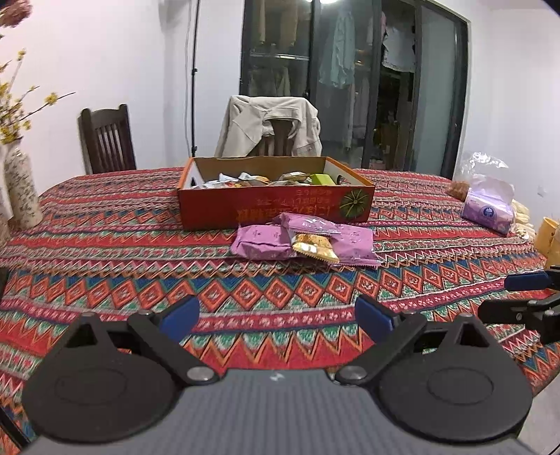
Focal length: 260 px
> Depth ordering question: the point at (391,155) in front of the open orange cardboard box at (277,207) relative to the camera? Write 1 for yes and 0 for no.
0
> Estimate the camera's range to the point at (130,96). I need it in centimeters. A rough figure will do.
Approximately 110 cm.
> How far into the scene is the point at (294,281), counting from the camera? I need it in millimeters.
Approximately 303 mm.
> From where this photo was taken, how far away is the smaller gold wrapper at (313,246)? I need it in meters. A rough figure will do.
Approximately 0.32 m.
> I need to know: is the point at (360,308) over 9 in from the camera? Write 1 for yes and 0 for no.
0
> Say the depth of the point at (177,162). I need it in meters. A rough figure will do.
Approximately 1.93 m.
